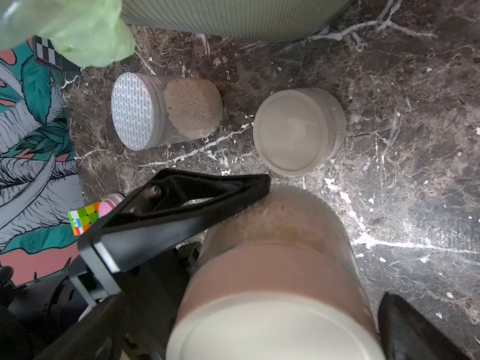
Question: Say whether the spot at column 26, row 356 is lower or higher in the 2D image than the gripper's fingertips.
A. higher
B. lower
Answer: B

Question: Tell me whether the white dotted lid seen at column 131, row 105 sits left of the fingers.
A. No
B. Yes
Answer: B

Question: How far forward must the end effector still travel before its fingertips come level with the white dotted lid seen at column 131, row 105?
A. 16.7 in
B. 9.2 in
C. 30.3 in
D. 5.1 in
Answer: B

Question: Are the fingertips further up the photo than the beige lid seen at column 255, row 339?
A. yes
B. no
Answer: A

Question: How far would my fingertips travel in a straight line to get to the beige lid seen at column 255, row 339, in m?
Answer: 0.009 m.

